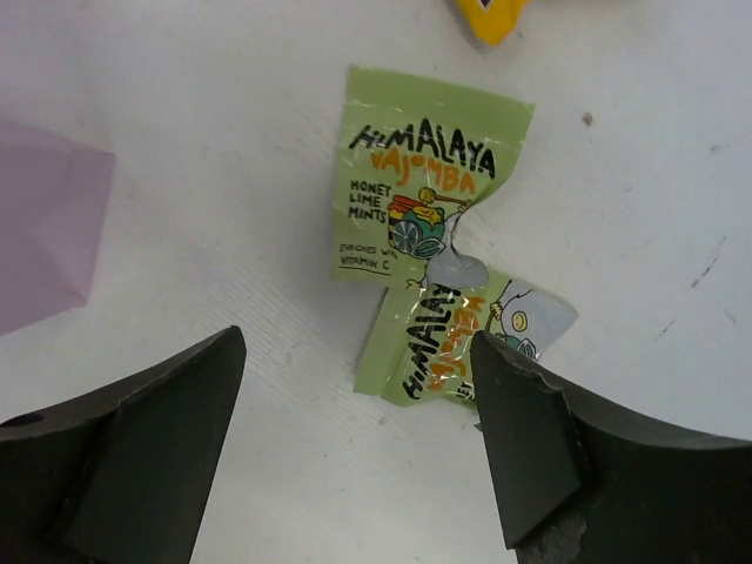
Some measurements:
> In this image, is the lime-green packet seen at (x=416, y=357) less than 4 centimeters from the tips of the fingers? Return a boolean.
false
